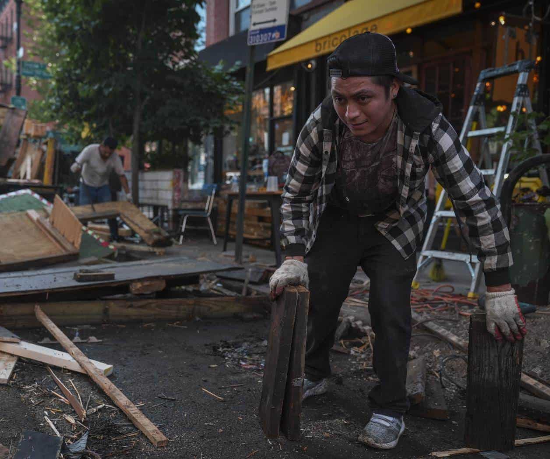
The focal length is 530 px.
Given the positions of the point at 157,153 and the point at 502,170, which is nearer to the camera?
the point at 502,170

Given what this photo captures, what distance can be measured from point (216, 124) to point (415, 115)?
9.28 meters

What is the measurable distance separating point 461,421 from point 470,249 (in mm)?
967

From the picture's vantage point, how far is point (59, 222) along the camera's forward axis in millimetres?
6117

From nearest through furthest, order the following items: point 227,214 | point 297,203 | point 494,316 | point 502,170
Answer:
point 494,316
point 297,203
point 502,170
point 227,214

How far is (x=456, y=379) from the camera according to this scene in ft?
11.3

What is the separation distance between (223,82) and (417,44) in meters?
4.46

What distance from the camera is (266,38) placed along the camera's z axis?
20.7ft

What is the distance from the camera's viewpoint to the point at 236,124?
519 inches

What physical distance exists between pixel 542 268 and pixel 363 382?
77.4 inches

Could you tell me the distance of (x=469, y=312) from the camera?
14.7ft

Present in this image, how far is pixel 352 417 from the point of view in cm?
285

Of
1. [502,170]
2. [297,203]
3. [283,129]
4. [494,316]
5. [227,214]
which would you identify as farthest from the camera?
[283,129]

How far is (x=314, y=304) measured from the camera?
9.14 feet

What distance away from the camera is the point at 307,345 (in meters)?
2.92

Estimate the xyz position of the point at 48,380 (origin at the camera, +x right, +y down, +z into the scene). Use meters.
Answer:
(-1.33, 0.89, 3.13)

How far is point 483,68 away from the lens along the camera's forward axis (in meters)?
7.84

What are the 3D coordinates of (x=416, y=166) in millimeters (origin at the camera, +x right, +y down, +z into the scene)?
(639, -286, 2408)

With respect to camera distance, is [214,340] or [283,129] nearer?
[214,340]

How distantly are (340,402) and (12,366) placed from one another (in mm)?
1939

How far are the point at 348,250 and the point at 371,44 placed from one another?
39.2 inches

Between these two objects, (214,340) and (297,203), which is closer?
(297,203)

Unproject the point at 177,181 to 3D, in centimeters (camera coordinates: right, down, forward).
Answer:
(-201, -100, 1099)
